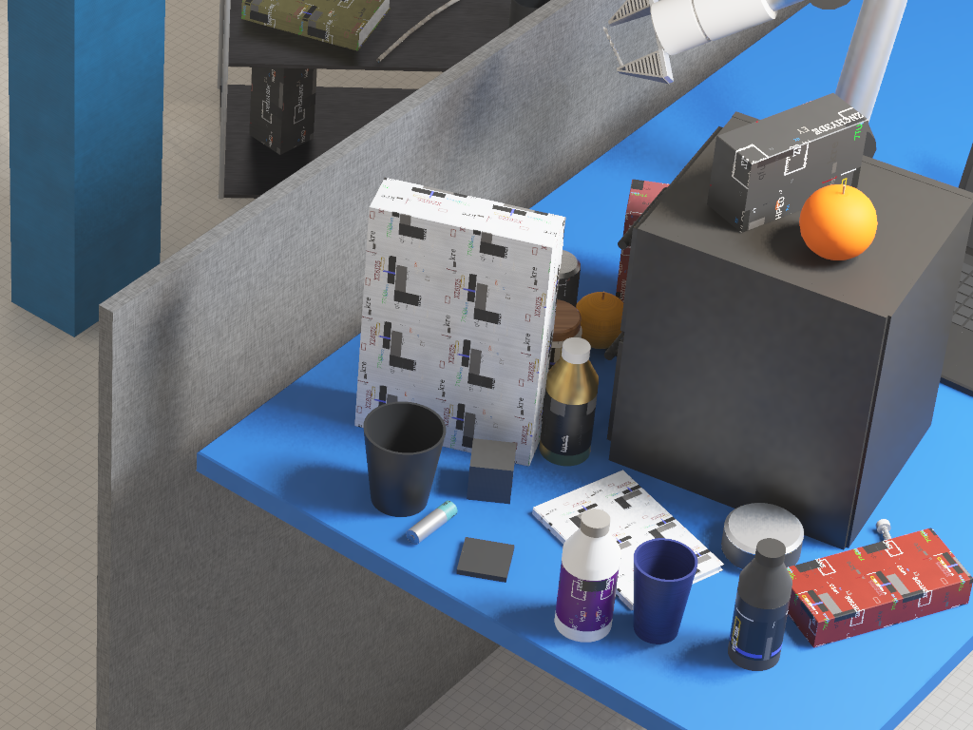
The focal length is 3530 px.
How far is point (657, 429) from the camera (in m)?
3.811
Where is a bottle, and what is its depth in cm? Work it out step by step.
Position in the image: (761, 608)
Endpoints: (735, 600), (787, 608)
Size in pixels = √((787 − 735)² + (608 − 600)²) = 53 px
True size ≈ 5.4 cm
Distance = focal length × true size ÷ size in pixels = 3530 × 5.4 ÷ 53 = 359.7 cm
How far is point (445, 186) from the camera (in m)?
4.274
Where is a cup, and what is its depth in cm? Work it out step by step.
Position in the image: (661, 587)
Endpoints: (665, 538), (665, 643)
Size in pixels = 643 − 538 = 105 px
True size ≈ 10.9 cm
Distance = focal length × true size ÷ size in pixels = 3530 × 10.9 ÷ 105 = 366.4 cm
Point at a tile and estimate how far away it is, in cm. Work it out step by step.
Position in the image: (486, 559)
Endpoints: (461, 555), (510, 563)
Size in pixels = √((510 − 461)² + (563 − 555)²) = 50 px
True size ≈ 5.2 cm
Distance = focal length × true size ÷ size in pixels = 3530 × 5.2 ÷ 50 = 367.1 cm
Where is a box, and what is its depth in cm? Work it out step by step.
Position in the image: (459, 312)
Endpoints: (362, 311), (552, 332)
Size in pixels = √((552 − 362)² + (332 − 311)²) = 191 px
True size ≈ 20.6 cm
Distance = focal length × true size ÷ size in pixels = 3530 × 20.6 ÷ 191 = 380.7 cm
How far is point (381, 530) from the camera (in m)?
3.750
